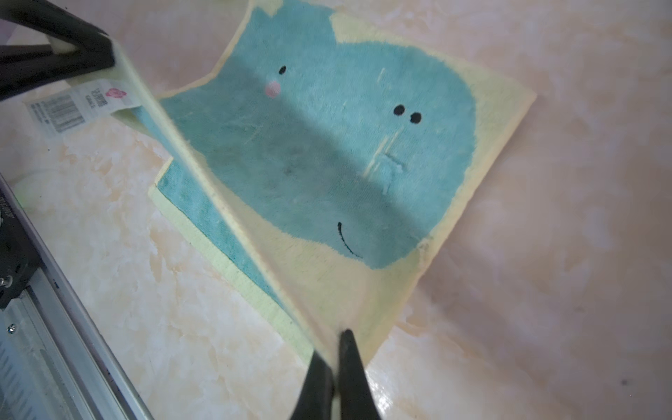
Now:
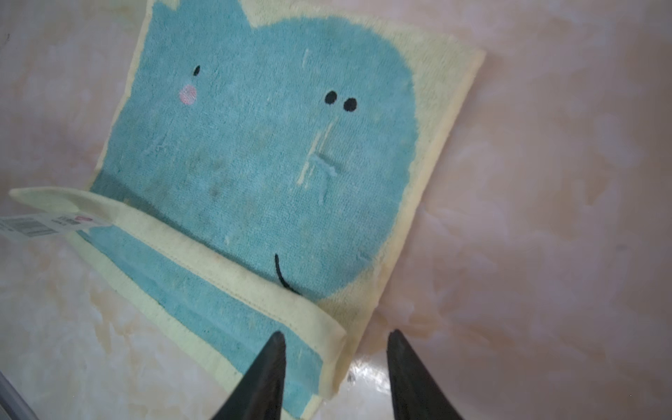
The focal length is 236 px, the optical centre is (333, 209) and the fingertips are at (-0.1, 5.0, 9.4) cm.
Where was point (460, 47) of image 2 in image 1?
[518, 86]
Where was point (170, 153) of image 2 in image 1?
[250, 132]
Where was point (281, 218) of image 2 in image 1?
[347, 200]
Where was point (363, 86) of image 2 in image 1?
[429, 105]
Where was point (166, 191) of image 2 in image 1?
[237, 157]
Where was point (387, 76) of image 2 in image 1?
[453, 100]
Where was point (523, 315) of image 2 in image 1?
[495, 340]
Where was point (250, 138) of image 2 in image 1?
[326, 133]
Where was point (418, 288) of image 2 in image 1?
[419, 298]
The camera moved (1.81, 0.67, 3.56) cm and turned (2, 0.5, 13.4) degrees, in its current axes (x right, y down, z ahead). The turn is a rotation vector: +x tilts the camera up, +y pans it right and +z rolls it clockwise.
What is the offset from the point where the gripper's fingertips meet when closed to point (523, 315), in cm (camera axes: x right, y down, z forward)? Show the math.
Match in image 1: (495, 340)
Lens distortion: small, but non-square pixels can throw off triangulation
Estimated depth ~ 11.5 cm
Right of the camera ~ 9.3 cm
Down from the camera ~ 4.9 cm
Offset = (right, down, depth) - fingertips = (9.3, 4.9, 11.5) - (-0.1, 5.0, 9.4) = (9.4, -0.1, 2.1) cm
Between the fingers? no
